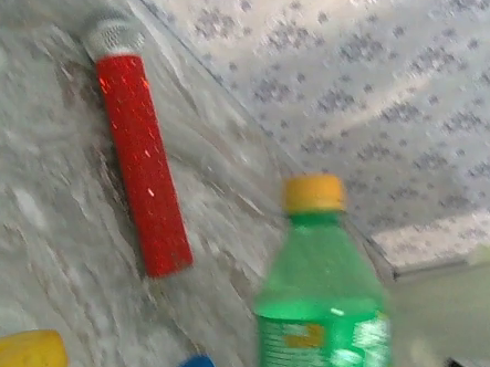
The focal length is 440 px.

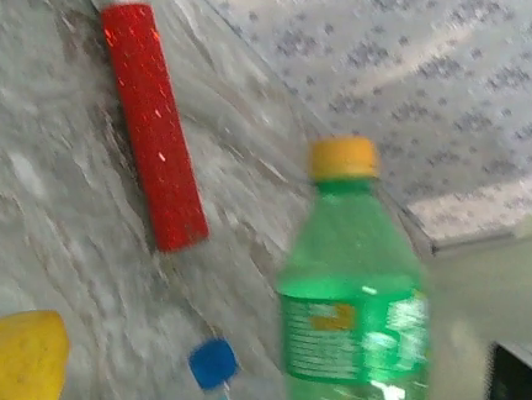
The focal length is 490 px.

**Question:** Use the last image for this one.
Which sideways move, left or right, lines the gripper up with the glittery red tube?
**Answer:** left

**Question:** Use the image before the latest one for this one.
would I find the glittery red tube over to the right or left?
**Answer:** left

